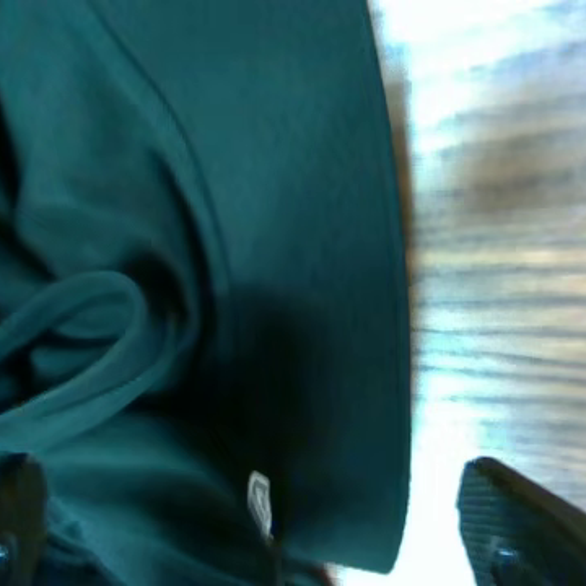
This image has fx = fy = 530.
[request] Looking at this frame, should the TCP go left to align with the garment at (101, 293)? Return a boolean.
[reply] true
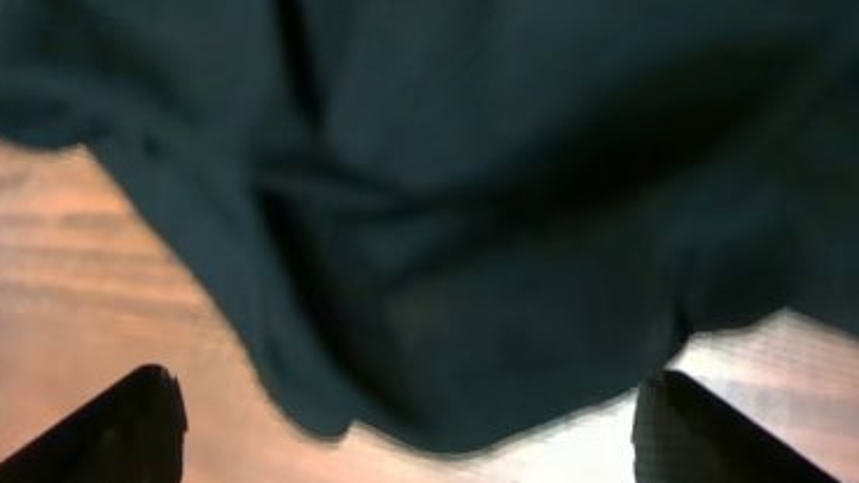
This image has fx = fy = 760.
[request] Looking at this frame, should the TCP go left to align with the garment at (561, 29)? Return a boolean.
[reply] false
